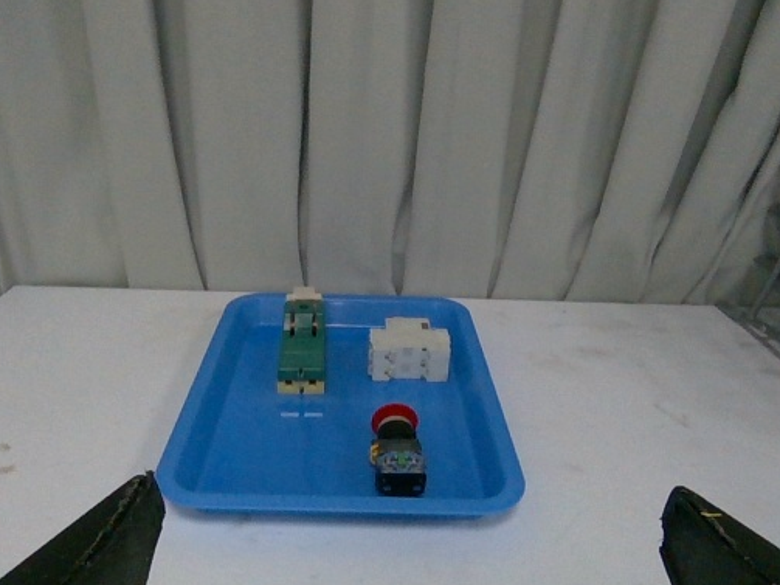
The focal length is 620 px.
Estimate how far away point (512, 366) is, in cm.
63.7
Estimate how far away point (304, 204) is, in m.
0.70
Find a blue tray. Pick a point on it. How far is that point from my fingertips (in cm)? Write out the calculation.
Where the fingertips would meet: pixel (401, 480), depth: about 10.2 cm
Blue tray: pixel (248, 449), depth: about 51.6 cm
Forward = object depth - fingertip depth = 51.6 - 10.2 = 41.4 cm
Right of the fingertips: about -9.0 cm
Down from the fingertips: about 6.1 cm
Total distance = sqrt(forward^2 + right^2 + down^2) = sqrt(41.4^2 + (-9.0)^2 + 6.1^2) = 42.8 cm
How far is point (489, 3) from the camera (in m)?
0.57
